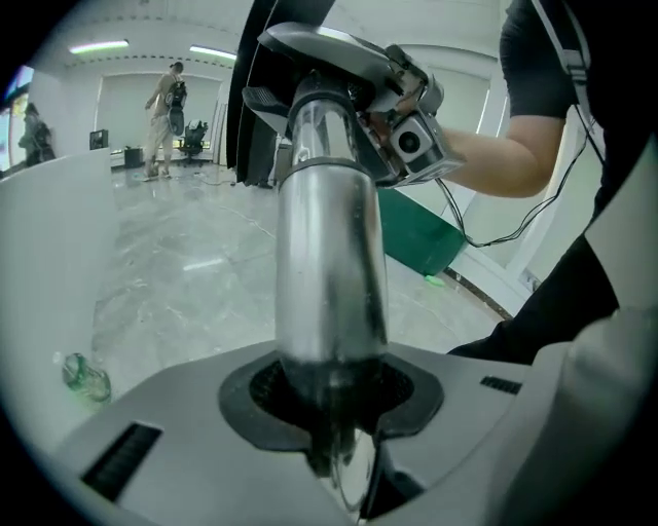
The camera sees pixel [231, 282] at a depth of 0.65 m.
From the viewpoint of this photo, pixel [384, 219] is 1.30 m away.
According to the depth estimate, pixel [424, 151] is 0.10 m from the camera.
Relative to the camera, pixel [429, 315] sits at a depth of 0.86 m.
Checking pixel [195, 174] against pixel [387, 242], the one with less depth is pixel [387, 242].
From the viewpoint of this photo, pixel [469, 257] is 1.33 m away.
